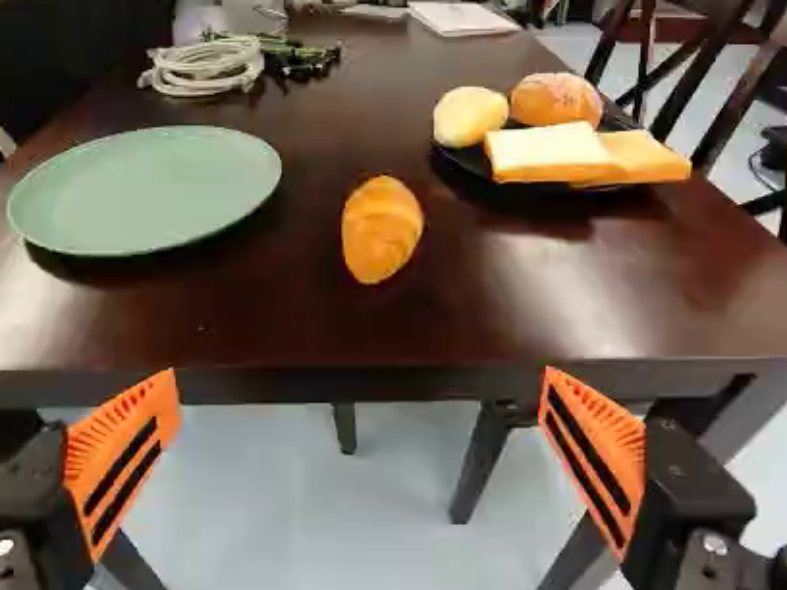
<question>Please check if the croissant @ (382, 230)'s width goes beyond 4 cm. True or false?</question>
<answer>True</answer>
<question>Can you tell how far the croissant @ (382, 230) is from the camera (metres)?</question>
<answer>0.358 m</answer>
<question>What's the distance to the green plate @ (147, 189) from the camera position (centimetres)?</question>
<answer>46.7 cm</answer>
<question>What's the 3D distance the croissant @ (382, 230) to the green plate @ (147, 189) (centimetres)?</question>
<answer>26.2 cm</answer>
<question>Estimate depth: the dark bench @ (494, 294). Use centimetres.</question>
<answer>35.7 cm</answer>
